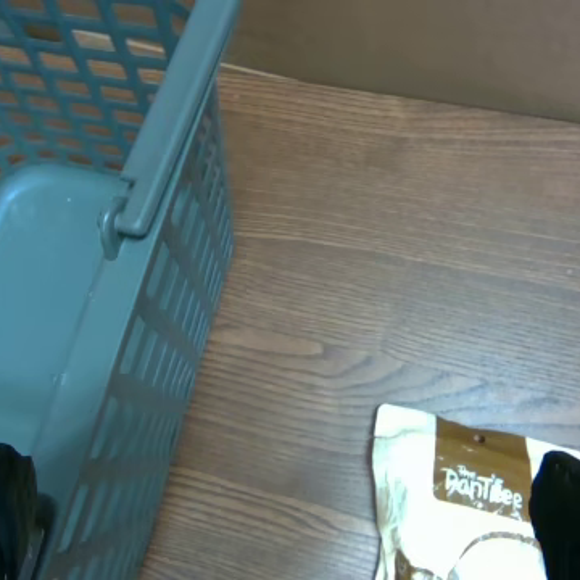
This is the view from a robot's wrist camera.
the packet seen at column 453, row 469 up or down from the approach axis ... Down.
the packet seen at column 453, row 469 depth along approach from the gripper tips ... 205 mm.
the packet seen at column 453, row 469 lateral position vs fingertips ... Right: 126 mm.
